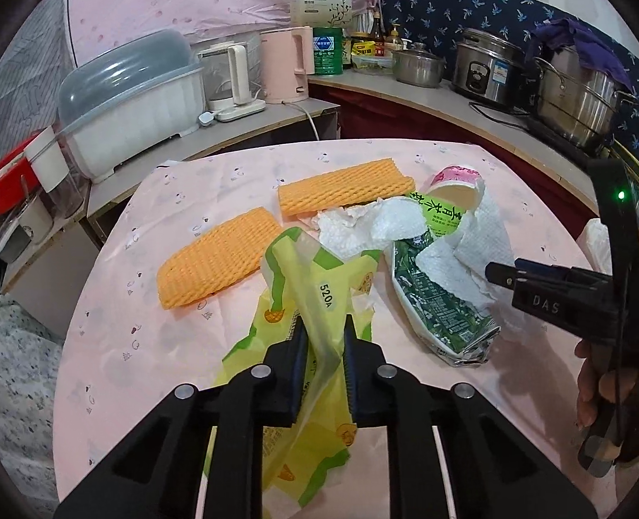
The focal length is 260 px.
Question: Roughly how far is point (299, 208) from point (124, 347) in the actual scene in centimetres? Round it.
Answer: 22

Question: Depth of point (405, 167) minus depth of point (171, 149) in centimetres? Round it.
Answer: -15

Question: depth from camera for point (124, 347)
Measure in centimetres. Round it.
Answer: 17

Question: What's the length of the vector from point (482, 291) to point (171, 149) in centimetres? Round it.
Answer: 65

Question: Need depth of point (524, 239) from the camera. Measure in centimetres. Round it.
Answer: 24

